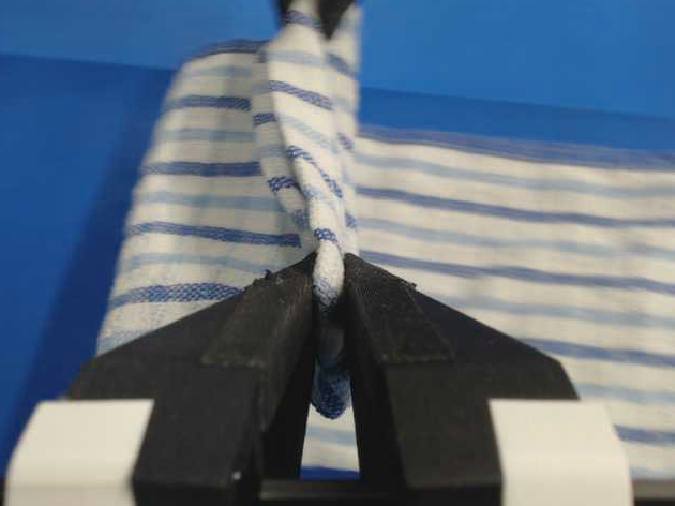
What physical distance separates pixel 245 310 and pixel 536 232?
0.173 metres

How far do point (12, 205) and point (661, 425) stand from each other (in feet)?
0.808

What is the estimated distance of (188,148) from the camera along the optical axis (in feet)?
0.846

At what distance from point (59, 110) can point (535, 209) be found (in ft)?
0.646

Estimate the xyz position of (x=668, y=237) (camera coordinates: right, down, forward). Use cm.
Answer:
(12.2, -0.6, 25.2)

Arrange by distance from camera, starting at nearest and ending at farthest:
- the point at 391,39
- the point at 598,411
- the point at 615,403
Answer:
the point at 598,411 → the point at 615,403 → the point at 391,39

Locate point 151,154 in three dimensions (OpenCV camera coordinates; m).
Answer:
(-0.072, -0.038, 0.262)

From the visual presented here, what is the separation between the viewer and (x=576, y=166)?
0.268m

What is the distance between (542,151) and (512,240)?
0.045 m

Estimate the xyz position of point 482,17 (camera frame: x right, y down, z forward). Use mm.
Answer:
(62, -101, 293)

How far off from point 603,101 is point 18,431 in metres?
0.255

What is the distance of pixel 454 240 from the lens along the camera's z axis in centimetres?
24.8

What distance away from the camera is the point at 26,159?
271 millimetres

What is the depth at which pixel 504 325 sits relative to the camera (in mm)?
235

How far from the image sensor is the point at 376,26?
29.6 cm

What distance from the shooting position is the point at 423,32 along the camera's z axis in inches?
11.69

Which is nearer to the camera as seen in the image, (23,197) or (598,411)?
(598,411)

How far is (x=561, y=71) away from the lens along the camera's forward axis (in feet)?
0.946

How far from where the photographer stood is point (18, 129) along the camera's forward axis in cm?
27.8

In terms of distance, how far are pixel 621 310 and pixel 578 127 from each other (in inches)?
3.21

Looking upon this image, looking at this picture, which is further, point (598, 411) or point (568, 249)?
point (568, 249)

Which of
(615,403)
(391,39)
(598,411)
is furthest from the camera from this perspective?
(391,39)

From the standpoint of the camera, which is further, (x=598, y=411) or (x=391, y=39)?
(x=391, y=39)
